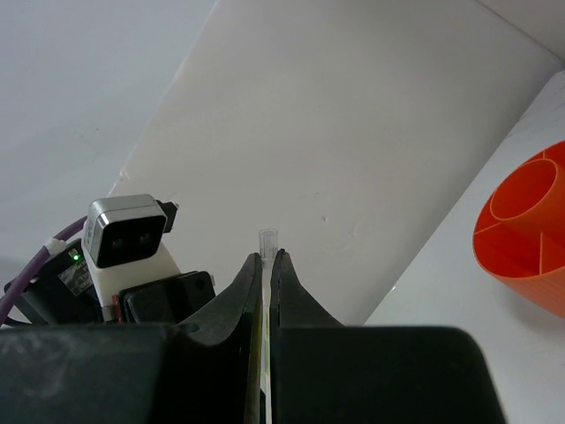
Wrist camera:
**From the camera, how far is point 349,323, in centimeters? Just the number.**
70.0

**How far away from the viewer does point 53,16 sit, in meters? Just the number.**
0.630

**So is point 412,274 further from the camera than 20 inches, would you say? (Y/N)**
Y

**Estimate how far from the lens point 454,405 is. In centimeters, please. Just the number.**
2.9

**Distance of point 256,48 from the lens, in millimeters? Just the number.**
622

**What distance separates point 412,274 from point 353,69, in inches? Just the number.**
14.9

